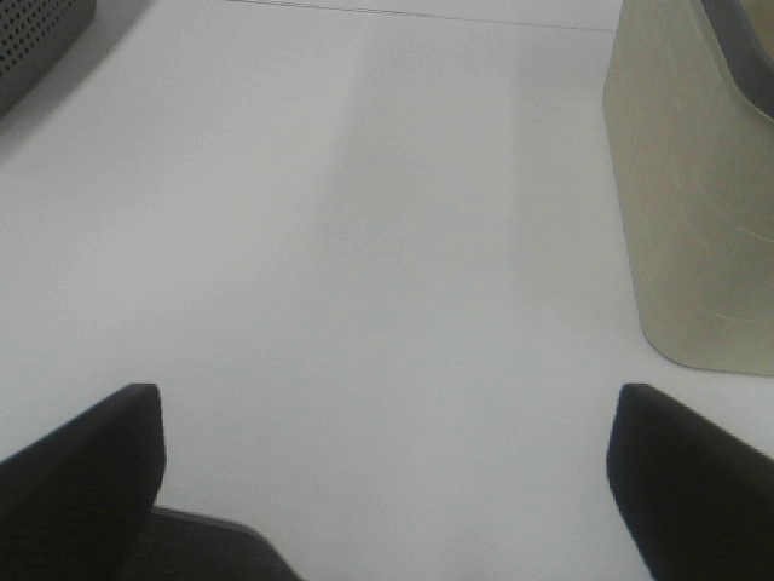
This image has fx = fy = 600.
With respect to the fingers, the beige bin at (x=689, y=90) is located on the right.
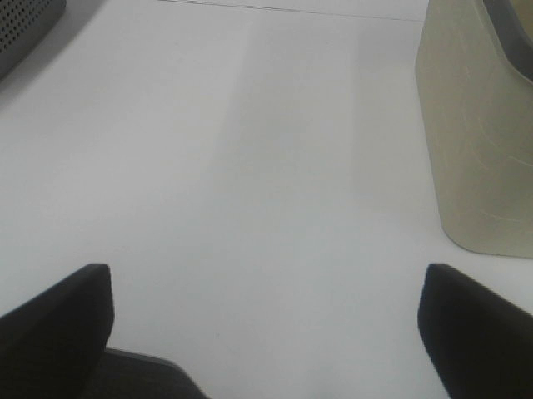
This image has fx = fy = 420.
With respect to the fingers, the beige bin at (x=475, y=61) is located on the right.
